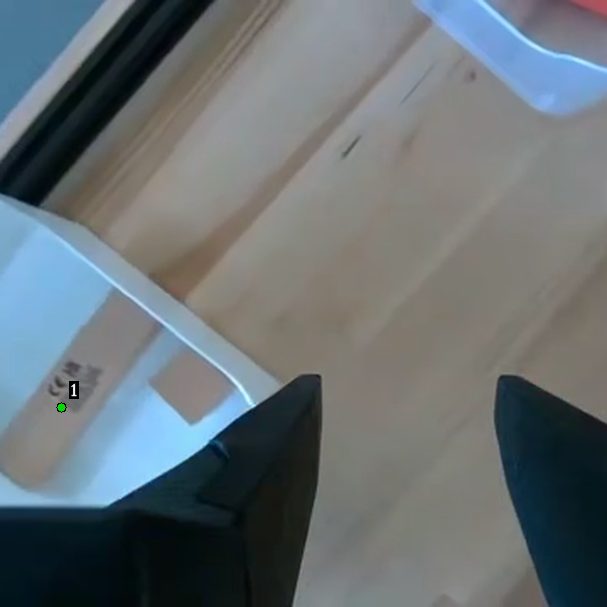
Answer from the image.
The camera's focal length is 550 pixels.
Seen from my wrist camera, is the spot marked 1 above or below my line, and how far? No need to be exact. down by 9 cm
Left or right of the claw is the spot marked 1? left
